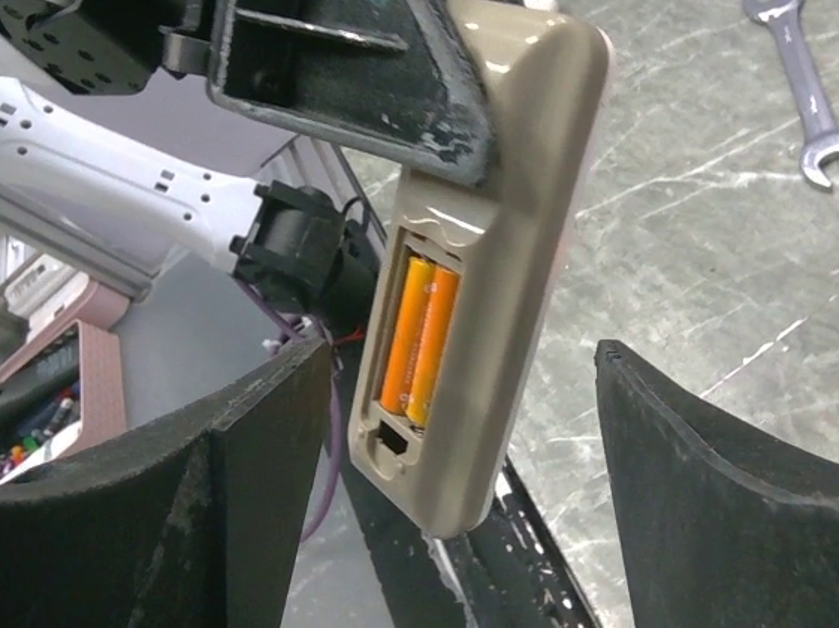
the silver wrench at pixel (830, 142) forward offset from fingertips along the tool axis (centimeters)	28.2
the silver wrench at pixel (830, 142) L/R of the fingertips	right
